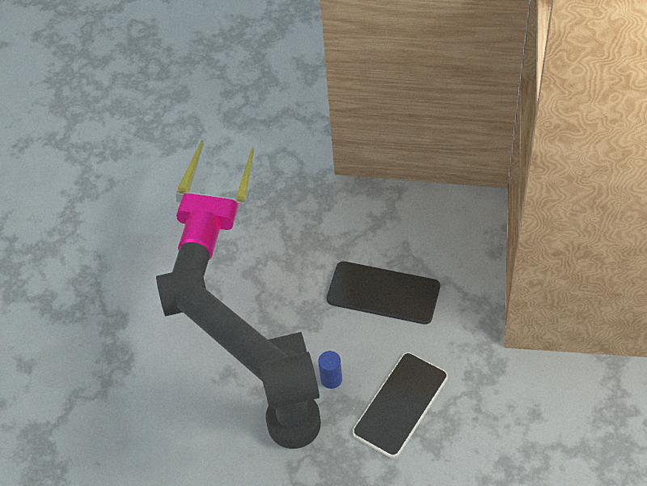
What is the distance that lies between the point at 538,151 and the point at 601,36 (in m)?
0.186

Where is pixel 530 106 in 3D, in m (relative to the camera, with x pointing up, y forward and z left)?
(0.182, 1.560, -0.277)

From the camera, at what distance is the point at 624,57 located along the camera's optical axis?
3.772ft

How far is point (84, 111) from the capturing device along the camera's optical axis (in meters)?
1.945

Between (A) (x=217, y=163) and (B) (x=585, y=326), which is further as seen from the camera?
(A) (x=217, y=163)

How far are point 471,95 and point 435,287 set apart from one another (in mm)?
283

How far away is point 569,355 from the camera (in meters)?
1.636

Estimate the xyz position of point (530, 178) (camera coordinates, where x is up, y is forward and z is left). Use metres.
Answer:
(0.073, 1.324, -0.235)

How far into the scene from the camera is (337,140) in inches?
69.45

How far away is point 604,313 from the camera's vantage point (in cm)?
154.5

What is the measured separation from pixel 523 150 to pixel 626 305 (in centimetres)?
24.3

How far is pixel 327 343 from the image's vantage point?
5.477ft

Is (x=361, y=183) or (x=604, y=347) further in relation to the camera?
(x=361, y=183)

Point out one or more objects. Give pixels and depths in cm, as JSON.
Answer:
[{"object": "phone", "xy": [383, 292], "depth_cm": 170.2}]

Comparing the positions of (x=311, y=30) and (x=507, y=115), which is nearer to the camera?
(x=507, y=115)

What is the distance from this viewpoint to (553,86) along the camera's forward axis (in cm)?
119.4

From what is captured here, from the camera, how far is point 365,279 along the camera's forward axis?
1716 millimetres

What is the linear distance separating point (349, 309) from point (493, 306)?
0.208 meters
